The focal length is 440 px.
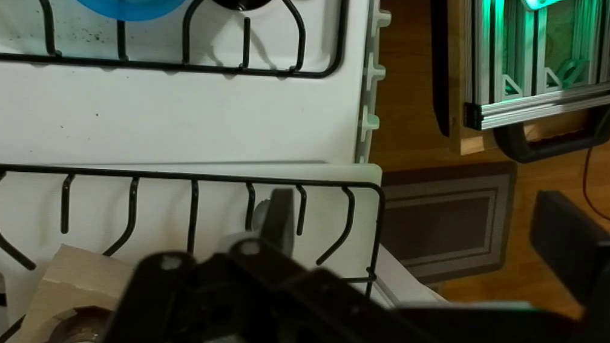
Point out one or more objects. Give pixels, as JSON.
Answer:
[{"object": "spoon", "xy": [262, 214]}]

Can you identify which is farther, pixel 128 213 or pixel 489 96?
pixel 489 96

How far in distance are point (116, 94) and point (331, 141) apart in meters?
0.238

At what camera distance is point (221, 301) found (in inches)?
4.52

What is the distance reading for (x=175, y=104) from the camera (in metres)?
0.472

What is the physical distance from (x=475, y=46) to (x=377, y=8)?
17.7 centimetres

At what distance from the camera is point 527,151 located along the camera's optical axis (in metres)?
0.659

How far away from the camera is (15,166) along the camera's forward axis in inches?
16.84

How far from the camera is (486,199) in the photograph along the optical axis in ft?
5.668

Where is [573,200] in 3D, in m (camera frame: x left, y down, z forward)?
(-1.160, 0.126, 1.867)

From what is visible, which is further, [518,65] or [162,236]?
[518,65]

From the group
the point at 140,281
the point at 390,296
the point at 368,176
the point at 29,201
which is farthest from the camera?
the point at 390,296

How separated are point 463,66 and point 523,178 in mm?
1311

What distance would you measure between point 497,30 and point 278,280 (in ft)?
2.028

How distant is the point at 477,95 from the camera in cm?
62.3

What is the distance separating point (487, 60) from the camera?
61.3 cm

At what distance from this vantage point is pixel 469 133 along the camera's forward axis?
65.4cm

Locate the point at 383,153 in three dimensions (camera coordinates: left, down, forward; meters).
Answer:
(-0.278, -0.062, 1.545)
